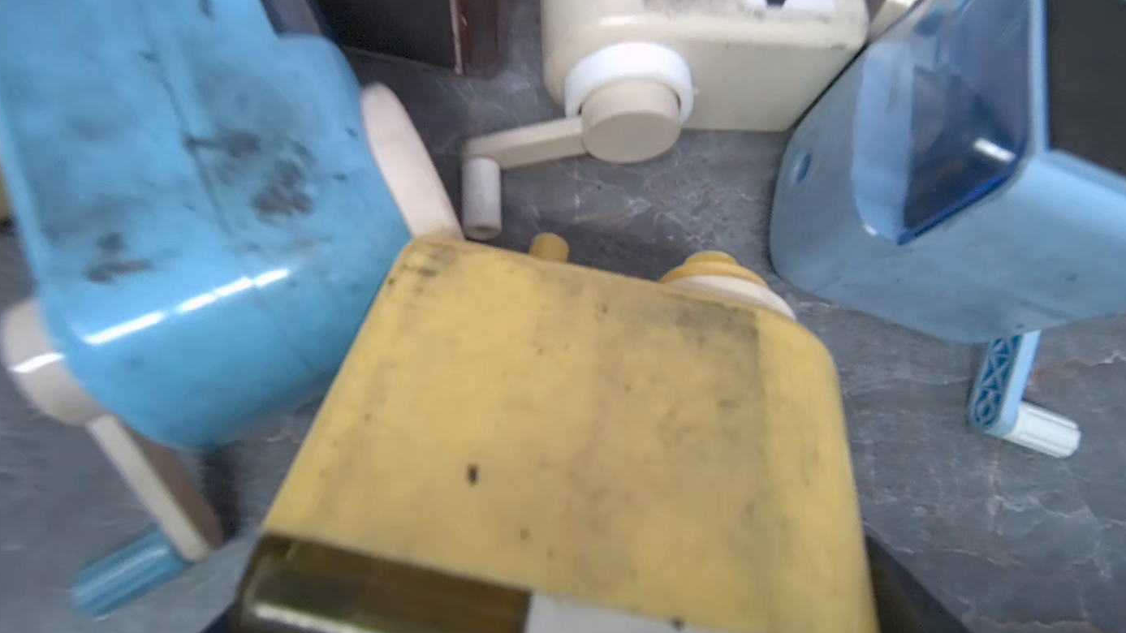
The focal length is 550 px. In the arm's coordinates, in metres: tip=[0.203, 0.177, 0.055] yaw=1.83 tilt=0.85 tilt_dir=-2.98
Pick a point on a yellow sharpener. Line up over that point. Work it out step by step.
Yellow sharpener: at (558, 553)
Spot straight below the gripper: (577, 578)
Gap right in the picture ≈ -0.007 m
Gap up in the picture ≈ 0.006 m
Picture right, in the arm's axes = (cos(yaw), sin(yaw)) = (cos(1.83), sin(1.83)) = (-0.256, 0.967)
Picture up, in the arm's axes = (-sin(yaw), cos(yaw)) = (-0.967, -0.256)
Move = gap right * picture right + gap up * picture up = -0.007 * (-0.256, 0.967) + 0.006 * (-0.967, -0.256) = (-0.004, -0.008) m
New position = tip + move = (0.203, 0.177) + (-0.004, -0.008) = (0.199, 0.169) m
Length of the move = sqrt((-0.004)^2 + (-0.008)^2) = 0.009 m
Lined up to begin with (within 0.02 m)? 0.009 < 0.02, so yes
